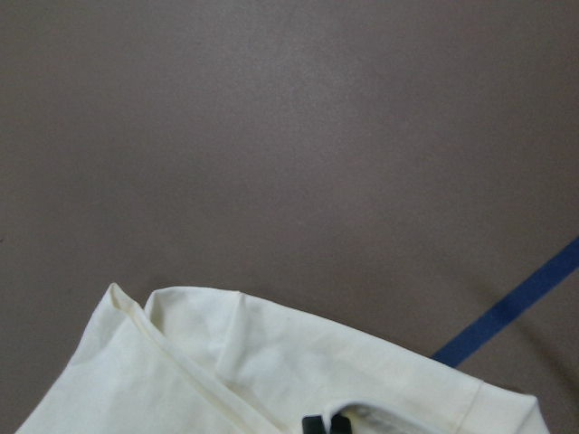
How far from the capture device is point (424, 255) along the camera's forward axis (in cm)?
19.4

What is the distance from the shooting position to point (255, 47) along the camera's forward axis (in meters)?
0.224

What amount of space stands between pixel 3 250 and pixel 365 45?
0.729 feet

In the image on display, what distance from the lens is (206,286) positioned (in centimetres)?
20.6

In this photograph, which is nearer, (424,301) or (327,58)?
(424,301)

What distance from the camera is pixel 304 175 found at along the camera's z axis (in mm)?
209

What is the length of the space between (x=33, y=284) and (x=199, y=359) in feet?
0.333

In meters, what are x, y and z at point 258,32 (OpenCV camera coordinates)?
(-0.017, -0.099, 0.225)

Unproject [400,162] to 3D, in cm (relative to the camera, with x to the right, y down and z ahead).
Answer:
(5.3, -2.6, 20.3)

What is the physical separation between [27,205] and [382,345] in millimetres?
200

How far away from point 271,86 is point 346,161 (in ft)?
0.187

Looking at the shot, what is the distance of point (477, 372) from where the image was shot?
0.183 m

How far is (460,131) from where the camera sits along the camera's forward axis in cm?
20.1

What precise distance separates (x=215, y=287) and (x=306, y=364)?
5.7 centimetres

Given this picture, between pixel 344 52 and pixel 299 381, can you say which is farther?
pixel 344 52

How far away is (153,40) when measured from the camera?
23.4 centimetres

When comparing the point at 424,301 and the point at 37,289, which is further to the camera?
the point at 37,289

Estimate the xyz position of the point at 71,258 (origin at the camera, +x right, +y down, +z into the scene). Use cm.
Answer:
(-11.6, 2.2, 22.0)

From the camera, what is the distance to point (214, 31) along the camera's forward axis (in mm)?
229

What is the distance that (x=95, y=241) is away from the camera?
219 mm

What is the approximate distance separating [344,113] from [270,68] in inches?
1.84
